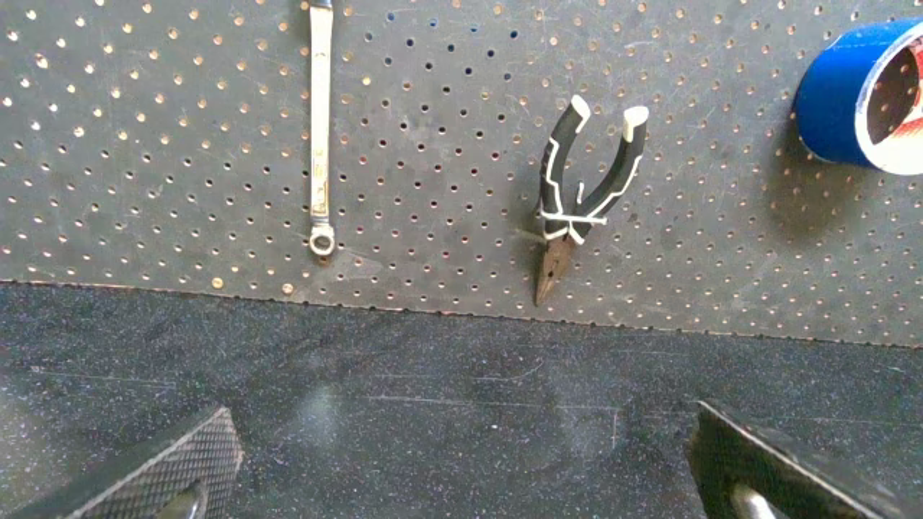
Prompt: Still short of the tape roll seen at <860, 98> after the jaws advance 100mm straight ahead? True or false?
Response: True

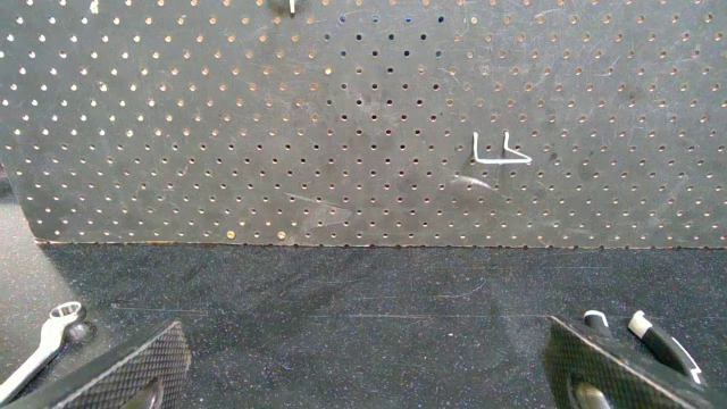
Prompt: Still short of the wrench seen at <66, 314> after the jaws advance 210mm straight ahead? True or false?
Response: False

